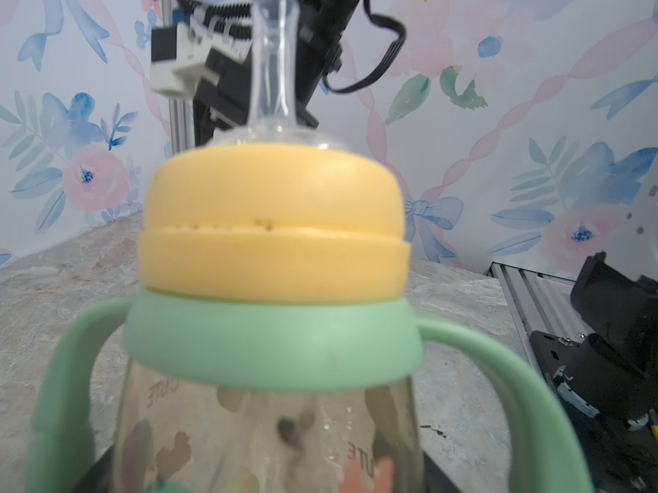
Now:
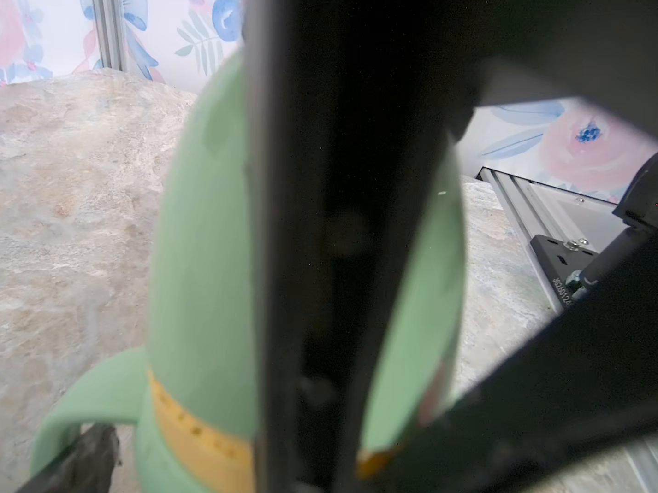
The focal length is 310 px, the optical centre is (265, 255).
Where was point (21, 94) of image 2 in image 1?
[127, 228]
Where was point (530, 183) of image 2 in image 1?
[538, 276]
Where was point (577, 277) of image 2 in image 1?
[561, 373]
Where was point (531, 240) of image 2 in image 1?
[530, 336]
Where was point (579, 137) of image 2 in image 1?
[574, 238]
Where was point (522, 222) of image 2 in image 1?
[525, 317]
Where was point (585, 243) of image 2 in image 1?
[582, 337]
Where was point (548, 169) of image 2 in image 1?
[553, 263]
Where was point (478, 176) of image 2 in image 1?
[489, 271]
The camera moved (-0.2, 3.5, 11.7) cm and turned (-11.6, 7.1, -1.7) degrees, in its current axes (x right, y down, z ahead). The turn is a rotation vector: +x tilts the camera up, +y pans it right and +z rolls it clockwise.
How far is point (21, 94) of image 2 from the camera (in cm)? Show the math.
In image 1: (127, 228)
Lens distortion: small, but non-square pixels can throw off triangulation
Estimated depth ≈ 42.8 cm
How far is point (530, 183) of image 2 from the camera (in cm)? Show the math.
In image 1: (538, 276)
Lens distortion: small
With the camera's turn undone = (538, 276) rotated by (11.6, -7.1, 1.7) degrees = (477, 221)
Shift in x = 477 - 530 = -53 px
Pixels from centre = 477 - 265 = 212 px
Depth = (focal length * move right - pixels from centre * move ahead) / shift = (310 * (-0.2) - 212 * 11.7) / (-53) = (-62 - 2480.4) / (-53) = -2542.4 / (-53) = 48.0 cm
